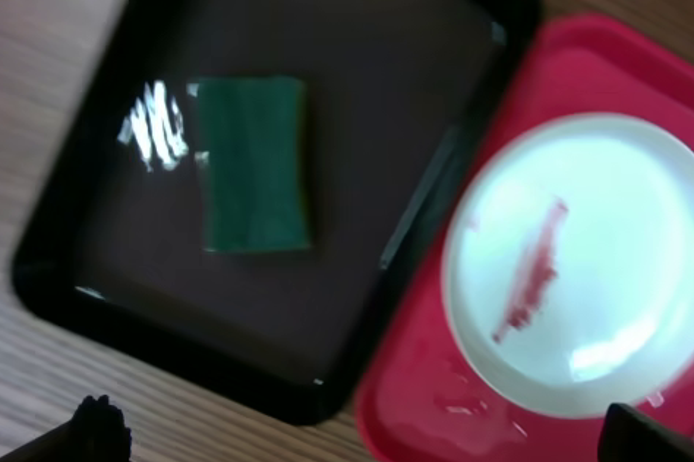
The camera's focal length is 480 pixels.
If the green sponge were slid right in the camera's view with the gripper held still, would the two get closer? Return JSON.

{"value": "yes"}

Scanning the photo from its left edge to its right, does the centre come before or after the white plate at (592, 203)? Return JSON.

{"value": "before"}

